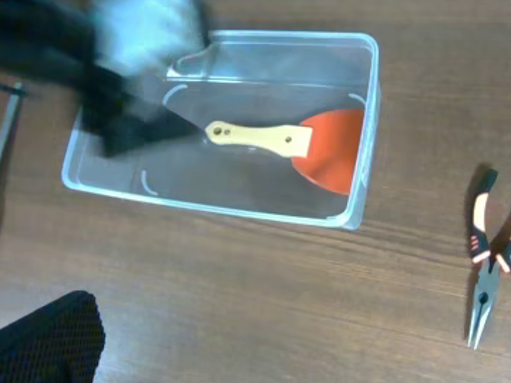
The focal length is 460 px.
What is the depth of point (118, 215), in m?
0.563
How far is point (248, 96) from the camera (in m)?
0.570
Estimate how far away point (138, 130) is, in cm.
34.7
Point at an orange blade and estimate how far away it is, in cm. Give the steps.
Position in the image: (328, 164)
Opposite edges: (319, 186), (332, 111)
Apparent size = √((332 − 319)² + (186 − 111)²) = 76 px
Real size ≈ 8.5 cm
Distance from the camera = focal length × real size / apparent size = 460 × 8.5 / 76 = 51.4 cm
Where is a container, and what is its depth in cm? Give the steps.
Position in the image: (266, 79)
Opposite edges: (211, 211), (233, 32)
Apparent size = √((233 − 211)² + (211 − 32)²) = 180 px
Real size ≈ 20.3 cm
Distance from the camera = focal length × real size / apparent size = 460 × 20.3 / 180 = 51.9 cm
